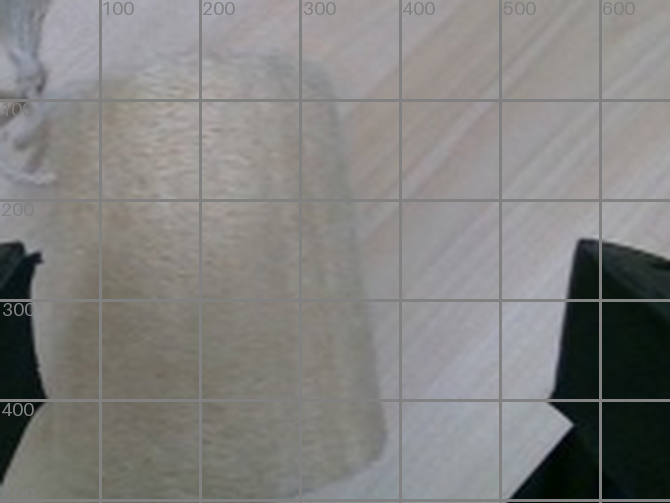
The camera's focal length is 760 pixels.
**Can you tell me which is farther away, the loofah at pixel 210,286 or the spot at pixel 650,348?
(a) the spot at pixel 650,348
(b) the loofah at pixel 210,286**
(b)

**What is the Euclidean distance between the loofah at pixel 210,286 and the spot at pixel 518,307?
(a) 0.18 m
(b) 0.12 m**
(b)

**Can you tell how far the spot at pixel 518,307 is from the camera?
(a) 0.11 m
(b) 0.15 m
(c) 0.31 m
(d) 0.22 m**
(d)

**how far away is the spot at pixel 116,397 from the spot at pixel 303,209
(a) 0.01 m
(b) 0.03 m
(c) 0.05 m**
(c)

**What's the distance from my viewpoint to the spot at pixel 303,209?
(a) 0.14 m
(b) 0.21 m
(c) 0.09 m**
(a)

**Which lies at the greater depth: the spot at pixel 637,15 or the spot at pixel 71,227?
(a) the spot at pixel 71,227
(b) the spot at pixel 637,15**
(b)

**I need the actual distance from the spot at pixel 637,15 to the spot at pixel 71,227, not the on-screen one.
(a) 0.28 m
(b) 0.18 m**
(b)

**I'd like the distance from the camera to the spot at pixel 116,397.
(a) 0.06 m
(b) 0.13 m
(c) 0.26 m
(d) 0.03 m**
(b)

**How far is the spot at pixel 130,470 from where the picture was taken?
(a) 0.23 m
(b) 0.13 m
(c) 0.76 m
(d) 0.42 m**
(b)

